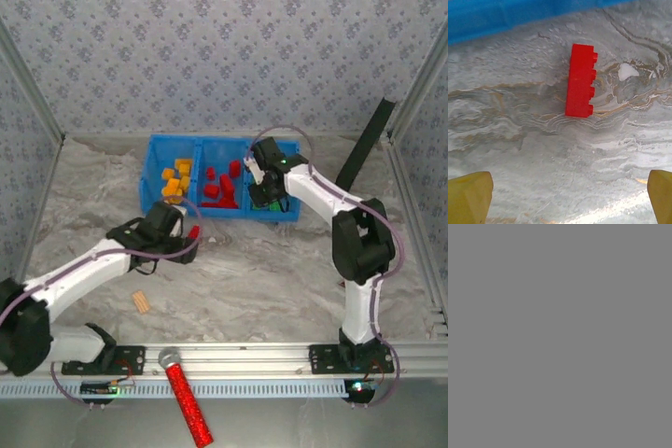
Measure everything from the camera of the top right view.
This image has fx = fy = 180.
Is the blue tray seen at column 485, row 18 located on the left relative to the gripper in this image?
Yes

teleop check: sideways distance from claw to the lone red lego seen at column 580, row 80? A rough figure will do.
Right 10mm

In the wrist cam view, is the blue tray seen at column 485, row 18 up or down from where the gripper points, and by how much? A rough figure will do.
Up 76mm

